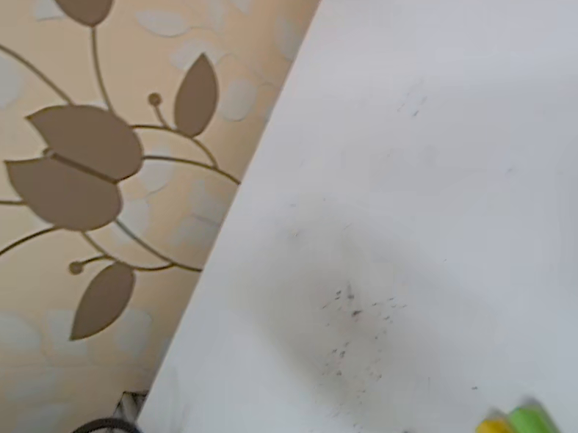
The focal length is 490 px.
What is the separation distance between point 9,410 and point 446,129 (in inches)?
25.71

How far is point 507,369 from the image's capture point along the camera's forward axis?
26.5 cm

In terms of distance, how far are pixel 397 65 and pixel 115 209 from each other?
0.435 meters

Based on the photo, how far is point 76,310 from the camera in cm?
71.8

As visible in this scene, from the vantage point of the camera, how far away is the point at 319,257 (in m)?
0.466

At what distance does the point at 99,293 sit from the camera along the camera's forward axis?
72.6 cm

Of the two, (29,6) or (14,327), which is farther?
(14,327)

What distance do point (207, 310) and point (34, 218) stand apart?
9.64 inches

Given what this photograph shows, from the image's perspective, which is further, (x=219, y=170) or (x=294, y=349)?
(x=219, y=170)

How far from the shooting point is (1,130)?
64.5cm

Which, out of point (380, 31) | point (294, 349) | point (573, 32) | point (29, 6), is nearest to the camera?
point (573, 32)

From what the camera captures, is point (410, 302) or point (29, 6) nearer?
point (410, 302)

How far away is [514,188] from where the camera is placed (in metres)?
0.302

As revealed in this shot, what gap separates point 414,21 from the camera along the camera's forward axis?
477mm

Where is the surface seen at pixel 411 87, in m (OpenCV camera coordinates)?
(0.116, -0.112, 0.438)

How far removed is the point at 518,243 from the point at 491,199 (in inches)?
1.54

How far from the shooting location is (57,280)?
2.303 feet

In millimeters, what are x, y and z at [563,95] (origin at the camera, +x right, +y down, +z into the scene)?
(179, -74, 294)

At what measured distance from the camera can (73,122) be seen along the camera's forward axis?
2.213ft

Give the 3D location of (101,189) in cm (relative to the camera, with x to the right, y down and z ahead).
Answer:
(-24.0, -3.5, 70.2)

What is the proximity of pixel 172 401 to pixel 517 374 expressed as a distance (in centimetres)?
46.6

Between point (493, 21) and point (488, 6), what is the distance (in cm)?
2.2

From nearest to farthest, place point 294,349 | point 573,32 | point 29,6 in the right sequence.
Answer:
point 573,32 < point 294,349 < point 29,6
